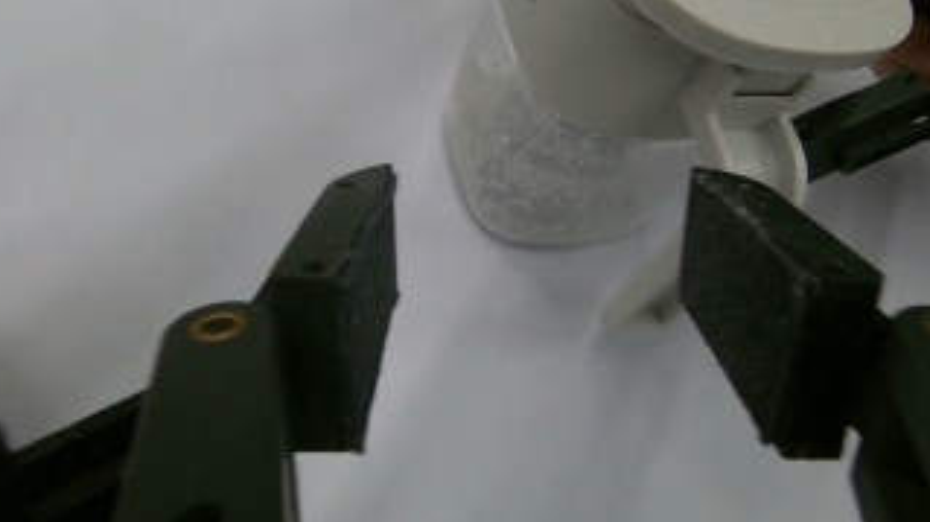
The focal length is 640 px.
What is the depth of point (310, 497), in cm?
16.2
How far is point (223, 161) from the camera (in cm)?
20.0
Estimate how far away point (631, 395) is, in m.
0.20
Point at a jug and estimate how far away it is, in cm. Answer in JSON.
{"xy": [619, 30], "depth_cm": 13.1}
